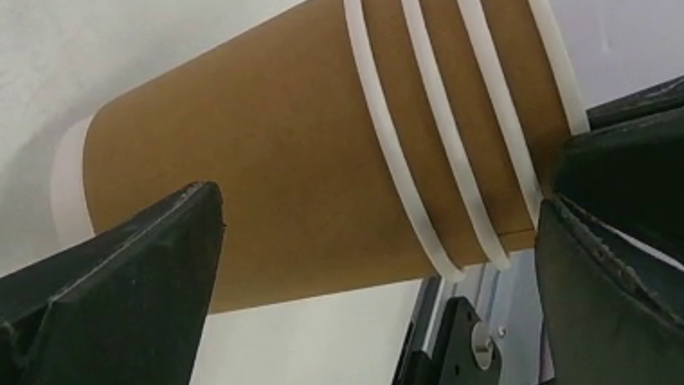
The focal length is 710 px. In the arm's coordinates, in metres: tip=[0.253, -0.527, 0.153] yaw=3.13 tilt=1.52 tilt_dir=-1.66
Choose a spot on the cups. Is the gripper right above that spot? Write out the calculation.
Cups: pixel (294, 143)
Spot straight below the gripper: (375, 204)
Gap right in the image: about -0.010 m
Gap up in the image: about 0.014 m
Image right, in the arm's axes = (cos(yaw), sin(yaw)) = (cos(3.13), sin(3.13)) = (-1.000, 0.012)
Image up, in the arm's axes = (-sin(yaw), cos(yaw)) = (-0.012, -1.000)
Move = gap right * image right + gap up * image up = -0.010 * (-1.000, 0.012) + 0.014 * (-0.012, -1.000) = (0.010, -0.014) m
New position = tip + move = (0.253, -0.527) + (0.010, -0.014) = (0.263, -0.541) m
Distance to move = sqrt(0.010^2 + (-0.014)^2) = 0.017 m
Lined up (within 0.02 m)? 0.017 < 0.02, so yes
